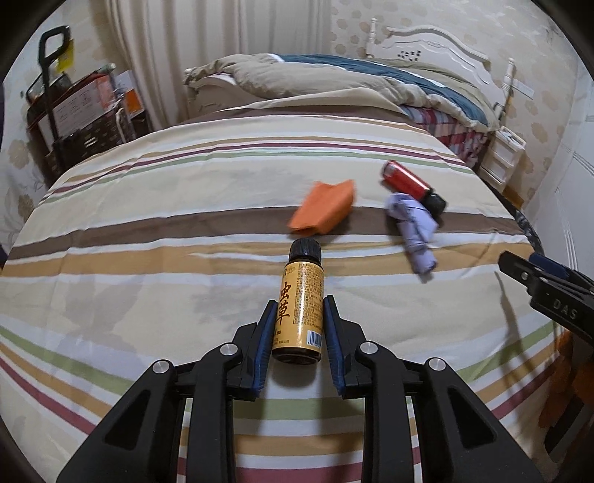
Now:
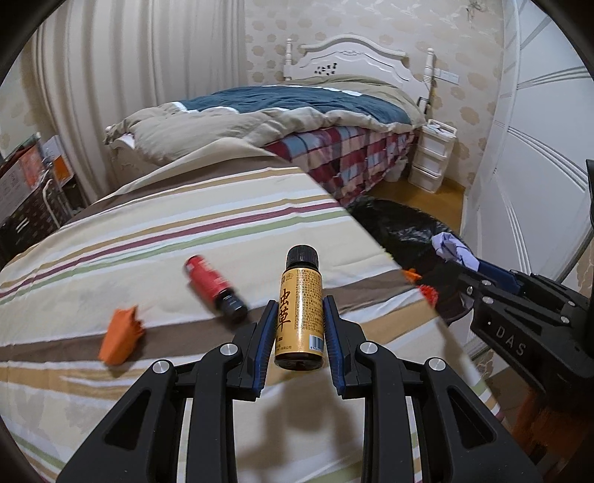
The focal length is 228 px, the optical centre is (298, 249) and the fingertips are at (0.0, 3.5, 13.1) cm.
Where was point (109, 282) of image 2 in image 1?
[275, 168]
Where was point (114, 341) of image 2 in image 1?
[327, 208]
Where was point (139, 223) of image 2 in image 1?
[292, 131]
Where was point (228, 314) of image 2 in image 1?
[434, 208]
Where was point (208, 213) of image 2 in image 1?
[367, 139]
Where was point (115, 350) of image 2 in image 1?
[329, 216]
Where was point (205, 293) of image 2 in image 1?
[410, 190]
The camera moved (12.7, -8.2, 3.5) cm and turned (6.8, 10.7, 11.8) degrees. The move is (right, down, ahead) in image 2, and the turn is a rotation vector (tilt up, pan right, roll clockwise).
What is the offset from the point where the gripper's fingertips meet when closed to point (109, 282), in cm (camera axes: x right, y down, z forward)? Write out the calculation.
In image 1: (275, 168)
Lens distortion: too large to triangulate
Depth by eye ≈ 18.2 cm
Right of the camera ≈ -20.4 cm
Down from the camera ≈ 3.6 cm
Offset = (right, down, depth) − fingertips = (-20.4, 3.6, 18.2) − (0.0, 3.5, 13.1) = (-20.4, 0.1, 5.1) cm
Between the fingers? no
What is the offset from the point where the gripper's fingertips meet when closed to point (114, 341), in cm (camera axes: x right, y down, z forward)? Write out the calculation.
In image 1: (327, 208)
Lens distortion: too large to triangulate
Depth by eye ≈ 12.1 cm
Right of the camera ≈ -14.0 cm
Down from the camera ≈ 7.0 cm
Offset = (right, down, depth) − fingertips = (-14.0, 7.0, 12.1) − (0.0, 3.5, 13.1) = (-14.0, 3.5, -1.0) cm
Between the fingers? no
